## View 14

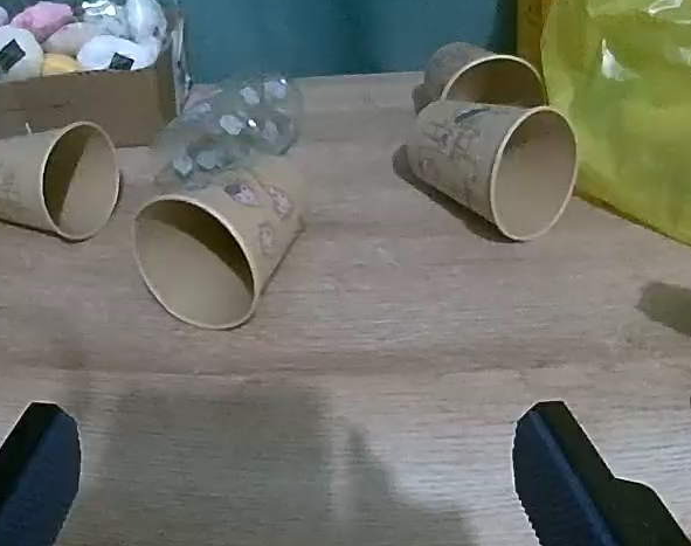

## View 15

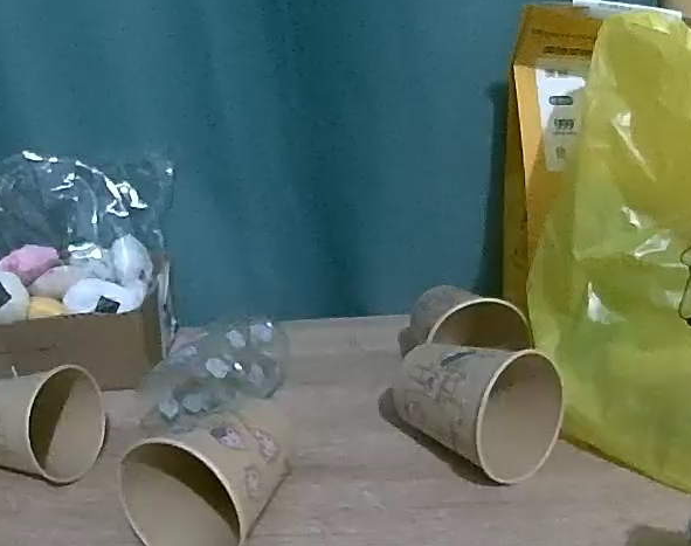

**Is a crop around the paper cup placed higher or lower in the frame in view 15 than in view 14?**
Lower.

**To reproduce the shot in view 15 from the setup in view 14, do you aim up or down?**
Up.

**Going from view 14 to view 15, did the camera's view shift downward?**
No.

